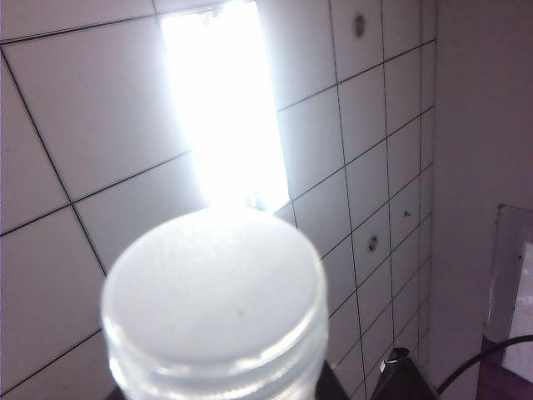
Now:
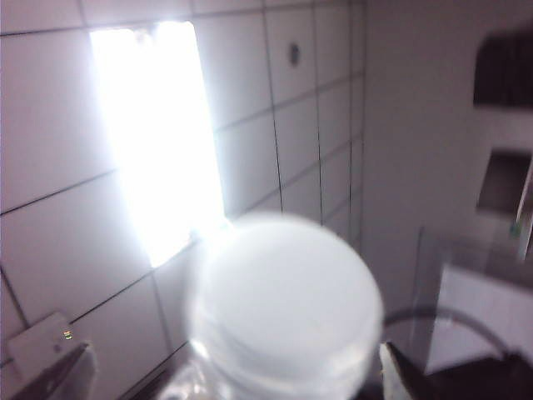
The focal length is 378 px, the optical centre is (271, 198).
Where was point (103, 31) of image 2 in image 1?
[172, 17]
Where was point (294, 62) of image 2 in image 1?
[359, 34]
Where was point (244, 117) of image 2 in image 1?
[308, 95]
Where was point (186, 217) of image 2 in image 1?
[252, 197]
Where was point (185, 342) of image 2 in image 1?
hidden
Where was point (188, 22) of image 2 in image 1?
[253, 3]
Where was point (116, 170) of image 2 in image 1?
[187, 152]
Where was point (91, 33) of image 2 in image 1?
[161, 20]
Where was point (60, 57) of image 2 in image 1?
[134, 45]
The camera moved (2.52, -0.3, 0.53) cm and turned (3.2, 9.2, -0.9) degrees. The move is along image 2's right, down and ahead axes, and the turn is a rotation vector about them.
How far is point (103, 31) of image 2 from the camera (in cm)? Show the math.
In image 1: (172, 17)
Lens distortion: small
With the camera's turn undone = (172, 17) rotated by (-3.2, -9.2, 0.9) degrees = (110, 31)
Parallax in x = 110 - 103 = 7 px, too small to triangulate
Estimated depth ~ 164.0 cm
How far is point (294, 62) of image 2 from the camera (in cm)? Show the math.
In image 1: (359, 34)
Lens distortion: small
With the camera's turn undone = (359, 34) rotated by (-3.2, -9.2, 0.9) degrees = (298, 63)
Parallax in x = 298 - 294 = 4 px, too small to triangulate
Estimated depth ~ 274.4 cm
